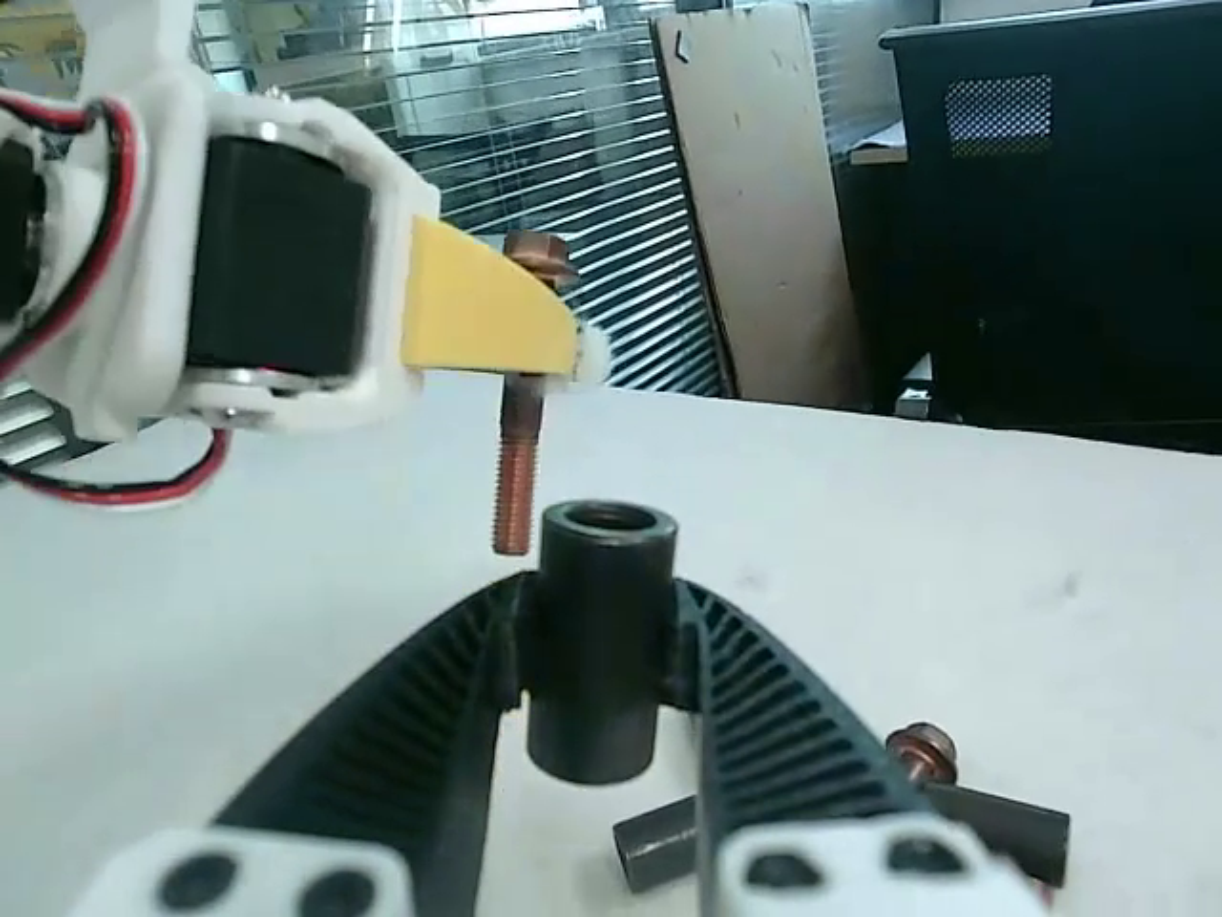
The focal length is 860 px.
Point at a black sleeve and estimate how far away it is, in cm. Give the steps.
Location: (600, 631)
Opposite edges: (530, 632), (673, 653)
Span in pixels = √((673 − 530)² + (653 − 632)²) = 145 px
True span ≈ 2.0 cm
Depth = focal length × true span / span in pixels = 860 × 2.0 / 145 = 11.9 cm
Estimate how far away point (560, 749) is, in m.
0.12
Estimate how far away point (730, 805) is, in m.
0.08
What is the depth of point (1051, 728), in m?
0.25
